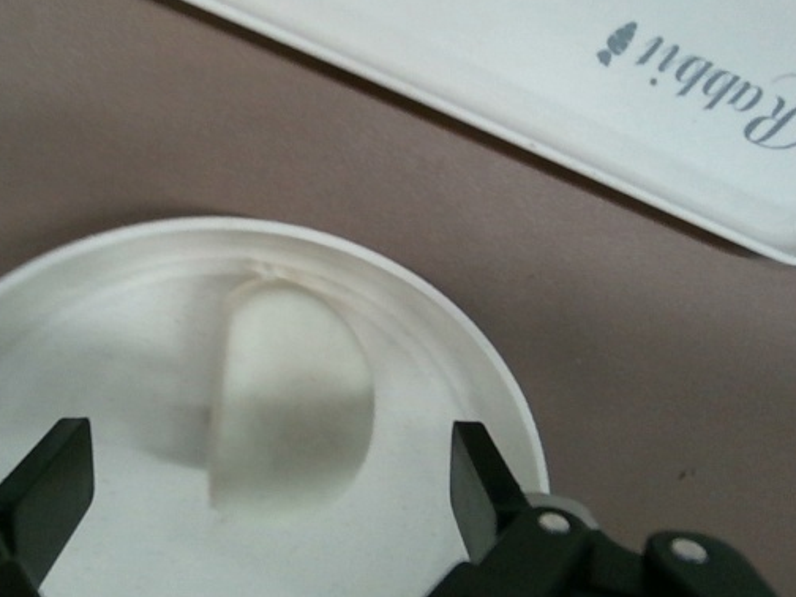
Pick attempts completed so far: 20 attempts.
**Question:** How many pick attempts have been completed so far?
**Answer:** 20 attempts

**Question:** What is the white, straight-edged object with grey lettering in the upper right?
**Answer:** It looks like a shallow tray or rectangular plate.

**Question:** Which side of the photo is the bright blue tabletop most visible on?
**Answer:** The tabletop isn't bright blue; it is brown.

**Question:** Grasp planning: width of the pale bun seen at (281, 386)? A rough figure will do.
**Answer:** 4 cm.

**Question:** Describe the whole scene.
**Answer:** A round white plate holding a pale half-moon-shaped item sits on a brown surface. Part of a white tray with grey lettering is visible at the upper right, and dark gripper fingers reach in from the bottom.

